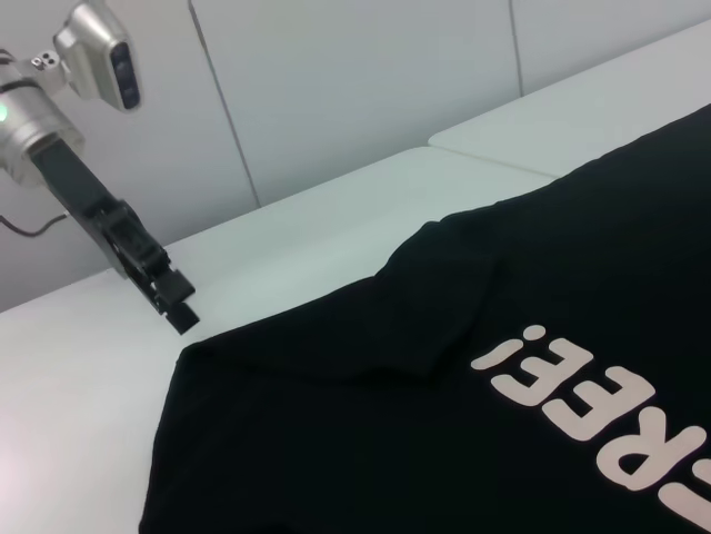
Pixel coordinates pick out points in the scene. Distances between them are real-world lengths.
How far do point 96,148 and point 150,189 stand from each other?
0.072 m

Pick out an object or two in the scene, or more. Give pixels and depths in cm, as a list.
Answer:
- pale wall (333,89): 82.4 cm

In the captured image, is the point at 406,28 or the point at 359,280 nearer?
the point at 359,280

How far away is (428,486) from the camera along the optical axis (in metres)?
0.327

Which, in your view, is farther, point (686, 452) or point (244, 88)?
point (244, 88)

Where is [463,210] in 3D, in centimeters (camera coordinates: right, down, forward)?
(9.4, -5.3, 62.0)

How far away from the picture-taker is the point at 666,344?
1.235 ft

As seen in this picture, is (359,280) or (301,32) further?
(301,32)

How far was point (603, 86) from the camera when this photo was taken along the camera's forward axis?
0.862 meters

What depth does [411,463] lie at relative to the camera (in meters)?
0.344

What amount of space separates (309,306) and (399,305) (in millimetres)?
75

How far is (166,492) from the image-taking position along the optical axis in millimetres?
371

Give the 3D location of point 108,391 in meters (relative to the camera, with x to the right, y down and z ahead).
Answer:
(-0.187, 0.090, 0.499)

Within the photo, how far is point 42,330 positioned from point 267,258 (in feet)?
0.700

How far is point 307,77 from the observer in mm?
807

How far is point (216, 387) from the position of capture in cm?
44.7

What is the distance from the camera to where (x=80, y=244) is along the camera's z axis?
772 mm

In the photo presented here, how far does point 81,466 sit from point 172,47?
1.592ft
